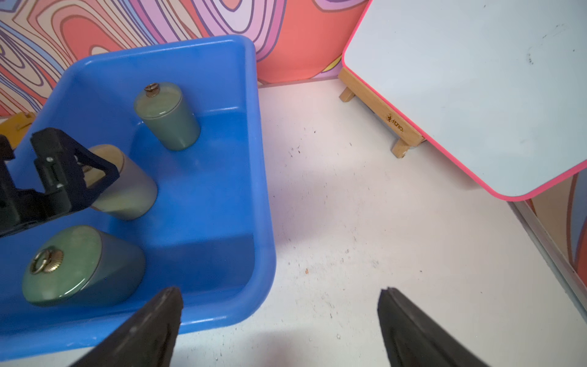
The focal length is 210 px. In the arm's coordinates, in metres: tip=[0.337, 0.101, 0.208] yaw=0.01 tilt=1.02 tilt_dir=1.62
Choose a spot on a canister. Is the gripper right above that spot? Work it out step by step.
Canister: at (86, 268)
Spot straight below the gripper: (293, 313)
Offset right in the picture ≈ -0.218 m
Offset up in the picture ≈ 0.034 m
Picture right, in the arm's axes = (cos(yaw), sin(yaw)) = (cos(0.01), sin(0.01)) = (1.000, 0.010)
Picture up, in the arm's axes = (-sin(yaw), cos(yaw)) = (-0.010, 1.000)
Move = offset right × picture right + offset up × picture up = -0.218 × (1.000, 0.010) + 0.034 × (-0.010, 1.000) = (-0.218, 0.032) m
New position = tip + move = (0.337, 0.101) + (-0.218, 0.032) = (0.119, 0.133) m
Length of the move = √((-0.218)² + 0.032²) = 0.220 m
Lined up (within 0.02 m)? 0.220 ≥ 0.02, so no
